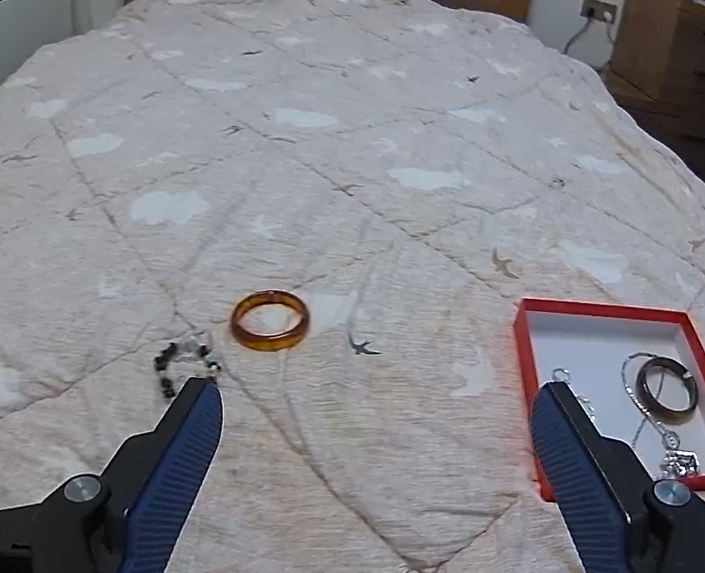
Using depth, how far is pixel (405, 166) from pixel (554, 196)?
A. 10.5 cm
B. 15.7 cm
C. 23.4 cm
C
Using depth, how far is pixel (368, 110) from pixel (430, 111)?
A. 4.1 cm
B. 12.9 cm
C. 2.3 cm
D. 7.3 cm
B
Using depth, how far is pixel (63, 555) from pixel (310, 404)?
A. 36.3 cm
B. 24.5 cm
A
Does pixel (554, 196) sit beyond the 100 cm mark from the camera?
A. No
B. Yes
A
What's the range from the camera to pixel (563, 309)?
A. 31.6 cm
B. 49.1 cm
B
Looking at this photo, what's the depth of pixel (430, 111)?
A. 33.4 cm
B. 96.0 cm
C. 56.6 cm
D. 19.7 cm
B
